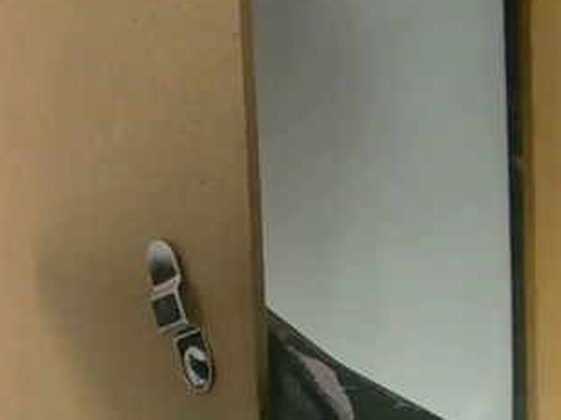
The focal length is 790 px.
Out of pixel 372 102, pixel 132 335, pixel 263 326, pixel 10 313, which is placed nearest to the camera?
pixel 263 326

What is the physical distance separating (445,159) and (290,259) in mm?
49

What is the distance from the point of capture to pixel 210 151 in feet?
0.415

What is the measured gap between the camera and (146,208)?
0.457 ft

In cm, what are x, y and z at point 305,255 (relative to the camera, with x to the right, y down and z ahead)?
(0.6, 1.2, 22.0)

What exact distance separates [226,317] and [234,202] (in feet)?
0.063

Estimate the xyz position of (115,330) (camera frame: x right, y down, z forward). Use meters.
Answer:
(-0.032, 0.024, 0.151)

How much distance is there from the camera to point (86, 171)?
0.149m

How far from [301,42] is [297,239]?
5.2cm

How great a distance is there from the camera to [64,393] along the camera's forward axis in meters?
0.166

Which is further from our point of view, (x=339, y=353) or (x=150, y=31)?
(x=339, y=353)

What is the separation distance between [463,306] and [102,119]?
0.338 ft

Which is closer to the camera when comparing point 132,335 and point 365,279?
point 132,335

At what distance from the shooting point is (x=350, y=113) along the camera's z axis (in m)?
0.207

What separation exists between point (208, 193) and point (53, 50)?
0.161 feet

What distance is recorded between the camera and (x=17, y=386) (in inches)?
7.10

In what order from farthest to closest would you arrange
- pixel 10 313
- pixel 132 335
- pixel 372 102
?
pixel 372 102 → pixel 10 313 → pixel 132 335

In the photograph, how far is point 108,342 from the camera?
153 millimetres

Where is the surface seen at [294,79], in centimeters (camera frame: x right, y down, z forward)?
(0.3, -3.4, 21.2)

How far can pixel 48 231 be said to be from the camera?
0.530 ft

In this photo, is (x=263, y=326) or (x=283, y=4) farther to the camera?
(x=283, y=4)

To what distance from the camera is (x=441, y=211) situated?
0.658 ft

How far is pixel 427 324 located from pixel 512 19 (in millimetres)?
74
